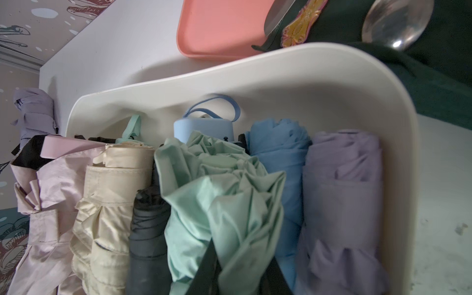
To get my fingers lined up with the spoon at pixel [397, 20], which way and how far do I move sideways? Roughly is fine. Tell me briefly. Estimate: 120 mm to the right.
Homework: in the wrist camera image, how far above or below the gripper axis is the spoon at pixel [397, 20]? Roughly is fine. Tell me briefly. Target offset 111 mm up.
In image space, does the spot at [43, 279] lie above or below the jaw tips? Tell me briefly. In the photo, the spot at [43, 279] is below the jaw tips.
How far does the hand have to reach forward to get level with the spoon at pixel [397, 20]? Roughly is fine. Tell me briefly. 89 mm in the pointing direction.
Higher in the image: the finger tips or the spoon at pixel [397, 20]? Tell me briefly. In the image, the spoon at pixel [397, 20] appears higher than the finger tips.
